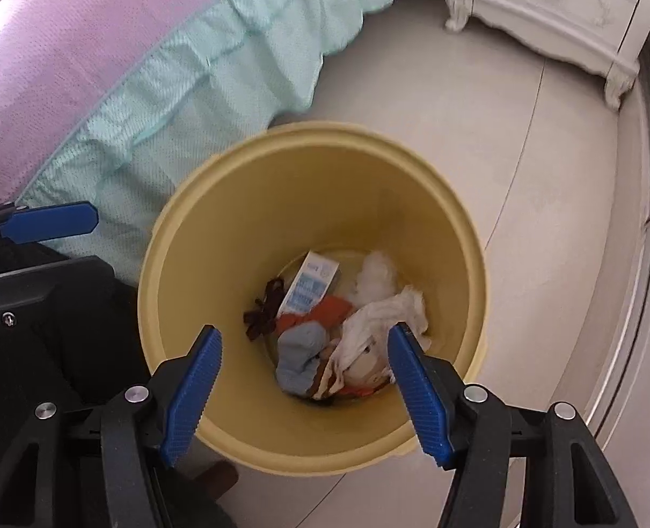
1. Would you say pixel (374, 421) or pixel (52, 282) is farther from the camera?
My answer is pixel (374, 421).
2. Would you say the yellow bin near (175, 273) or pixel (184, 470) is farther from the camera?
My answer is pixel (184, 470).
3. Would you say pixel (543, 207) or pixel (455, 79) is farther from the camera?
My answer is pixel (455, 79).
